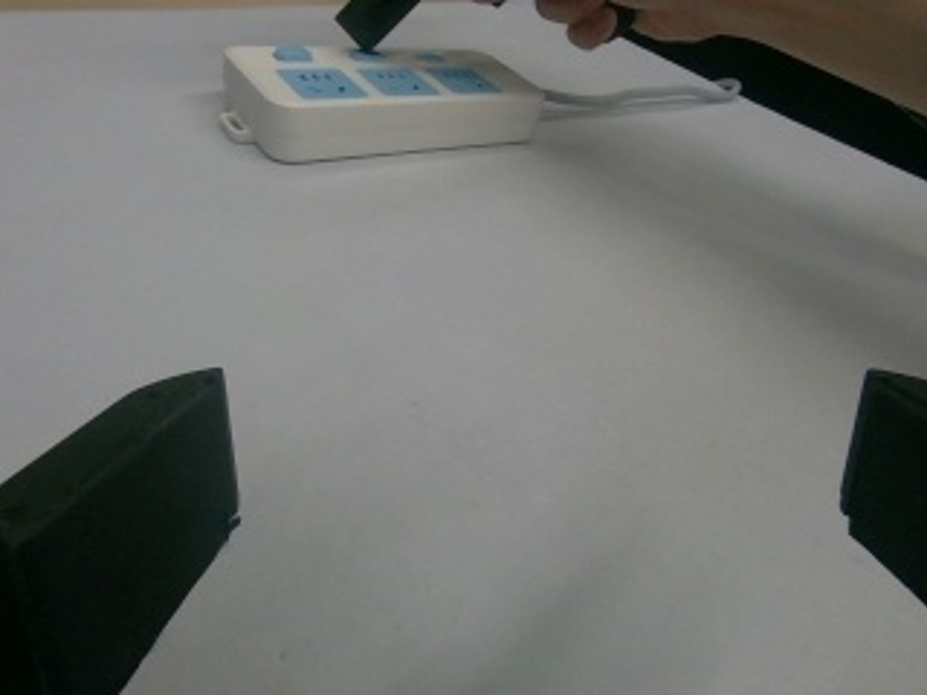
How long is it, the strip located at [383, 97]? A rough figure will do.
around 17 cm
